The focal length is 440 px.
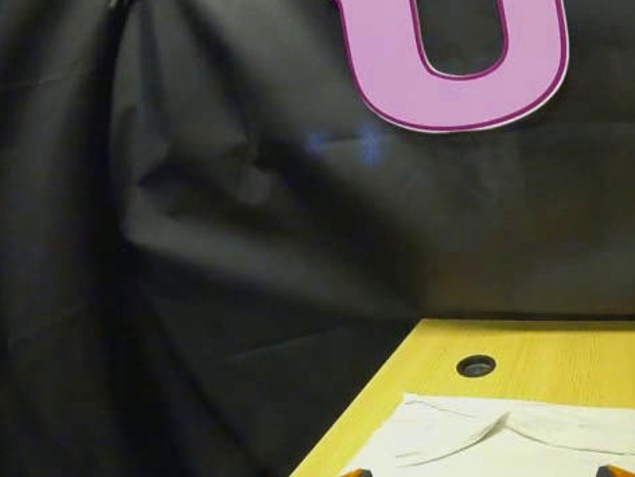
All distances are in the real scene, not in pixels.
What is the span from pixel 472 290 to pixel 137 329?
60.5 centimetres

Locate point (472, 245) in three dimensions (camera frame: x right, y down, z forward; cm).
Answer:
(20.6, 1.0, 54.8)

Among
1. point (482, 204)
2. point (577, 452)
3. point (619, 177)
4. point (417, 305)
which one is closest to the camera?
point (577, 452)

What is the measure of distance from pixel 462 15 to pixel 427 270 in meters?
0.400

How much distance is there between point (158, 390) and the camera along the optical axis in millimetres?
748

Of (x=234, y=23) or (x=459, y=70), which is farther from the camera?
(x=234, y=23)

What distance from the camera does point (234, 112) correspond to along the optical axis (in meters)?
0.659

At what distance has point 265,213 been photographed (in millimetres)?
696

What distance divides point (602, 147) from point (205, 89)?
0.592 meters

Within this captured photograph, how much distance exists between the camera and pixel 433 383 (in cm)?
52.8

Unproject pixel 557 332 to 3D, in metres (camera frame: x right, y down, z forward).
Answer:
(0.340, 0.152, 0.533)

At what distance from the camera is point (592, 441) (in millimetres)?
304

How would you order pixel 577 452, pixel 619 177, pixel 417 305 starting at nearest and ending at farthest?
pixel 577 452 → pixel 619 177 → pixel 417 305

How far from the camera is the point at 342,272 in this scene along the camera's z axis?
27.17 inches

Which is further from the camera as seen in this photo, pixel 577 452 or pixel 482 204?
pixel 482 204

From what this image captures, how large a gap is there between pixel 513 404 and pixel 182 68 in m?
0.751

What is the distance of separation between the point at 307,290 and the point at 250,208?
0.583 ft

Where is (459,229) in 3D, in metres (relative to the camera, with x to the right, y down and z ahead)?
(0.186, -0.015, 0.548)

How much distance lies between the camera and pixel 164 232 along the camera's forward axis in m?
0.732

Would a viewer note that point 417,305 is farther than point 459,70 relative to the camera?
Yes

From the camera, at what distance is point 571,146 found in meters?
0.417

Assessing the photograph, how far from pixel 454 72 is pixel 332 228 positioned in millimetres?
317

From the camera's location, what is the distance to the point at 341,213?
2.113 feet
